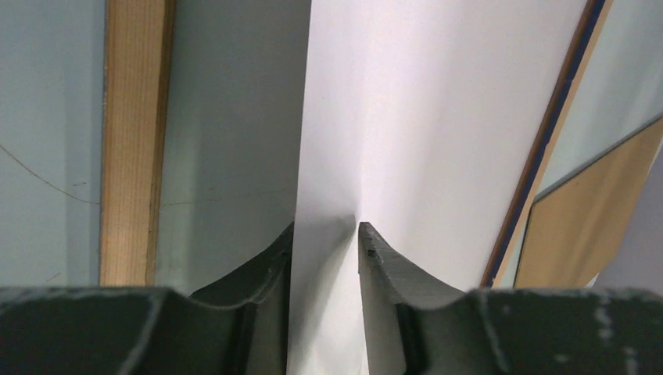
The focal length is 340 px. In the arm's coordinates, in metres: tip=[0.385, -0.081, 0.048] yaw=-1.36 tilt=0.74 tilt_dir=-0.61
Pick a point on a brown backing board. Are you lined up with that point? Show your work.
Brown backing board: at (139, 19)
Where the gripper would land if it went straight down: (330, 230)
Offset right in the picture ≈ -0.057 m
Offset up in the picture ≈ 0.084 m
Picture right, in the arm's axes = (cos(yaw), sin(yaw)) = (cos(-1.36), sin(-1.36)) = (0.209, -0.978)
Picture up, in the arm's axes = (-sin(yaw), cos(yaw)) = (0.978, 0.209)
Move = offset right × picture right + offset up × picture up = -0.057 × (0.209, -0.978) + 0.084 × (0.978, 0.209) = (0.070, 0.073) m
New position = tip + move = (0.385, -0.081) + (0.070, 0.073) = (0.455, -0.008) m
Distance to move = √(0.070² + 0.073²) = 0.101 m
Lined up (within 0.02 m)? 0.101 ≥ 0.02, so no
